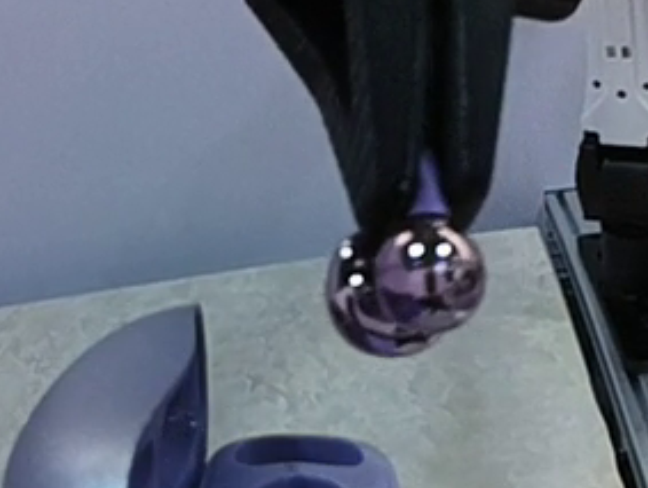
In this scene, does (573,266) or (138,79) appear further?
(138,79)

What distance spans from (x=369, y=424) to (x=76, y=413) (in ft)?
1.536

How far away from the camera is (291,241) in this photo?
834 mm

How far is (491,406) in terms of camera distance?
0.520m

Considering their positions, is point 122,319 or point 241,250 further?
point 241,250

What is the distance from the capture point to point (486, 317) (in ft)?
2.027

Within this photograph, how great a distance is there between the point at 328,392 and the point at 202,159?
1.094 ft

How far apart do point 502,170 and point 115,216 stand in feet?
1.381

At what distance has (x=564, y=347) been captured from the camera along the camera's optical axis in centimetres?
56.2

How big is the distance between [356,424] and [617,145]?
0.263m

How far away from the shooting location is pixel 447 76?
0.296ft

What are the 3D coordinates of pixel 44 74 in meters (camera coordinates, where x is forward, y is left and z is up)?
(0.780, 0.294, 0.183)

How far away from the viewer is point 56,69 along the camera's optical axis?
775 millimetres

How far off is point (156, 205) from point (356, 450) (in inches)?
29.77

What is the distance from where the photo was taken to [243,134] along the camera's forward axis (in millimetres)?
789

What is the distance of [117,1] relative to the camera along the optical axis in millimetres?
738

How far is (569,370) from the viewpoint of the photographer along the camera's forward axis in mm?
537

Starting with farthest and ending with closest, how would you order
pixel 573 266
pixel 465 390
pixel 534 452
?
pixel 573 266 → pixel 465 390 → pixel 534 452

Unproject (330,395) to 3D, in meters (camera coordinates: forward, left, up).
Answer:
(0.570, -0.005, -0.112)

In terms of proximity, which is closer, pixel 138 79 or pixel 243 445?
pixel 243 445

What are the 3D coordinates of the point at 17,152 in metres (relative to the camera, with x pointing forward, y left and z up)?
(0.823, 0.341, 0.106)

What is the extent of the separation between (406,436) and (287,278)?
0.272 m

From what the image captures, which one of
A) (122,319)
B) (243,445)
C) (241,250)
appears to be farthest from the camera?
(241,250)
